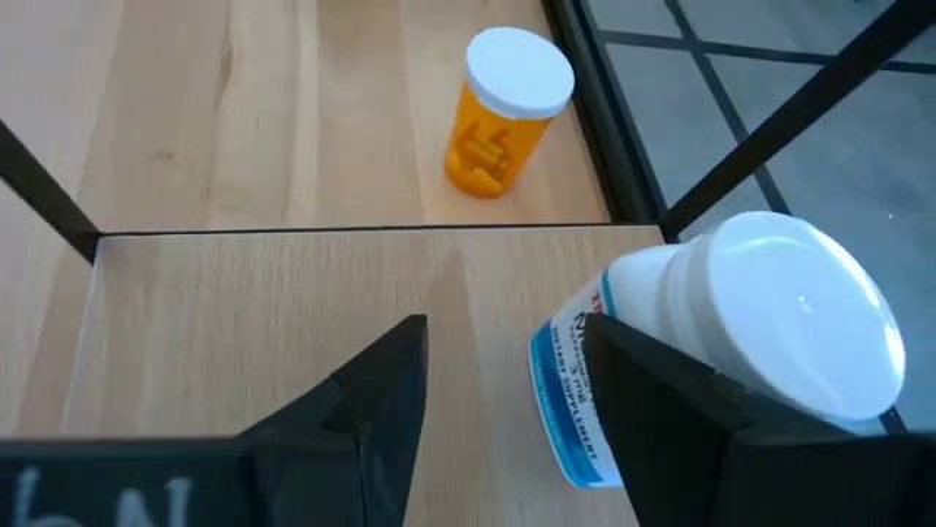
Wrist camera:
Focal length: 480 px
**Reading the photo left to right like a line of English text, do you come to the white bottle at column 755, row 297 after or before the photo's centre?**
after

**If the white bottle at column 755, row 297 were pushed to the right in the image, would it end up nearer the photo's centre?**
no

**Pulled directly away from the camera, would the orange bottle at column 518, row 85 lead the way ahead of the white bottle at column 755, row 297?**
yes

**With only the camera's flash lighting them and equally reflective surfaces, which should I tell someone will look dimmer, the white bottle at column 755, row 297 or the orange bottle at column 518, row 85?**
the orange bottle

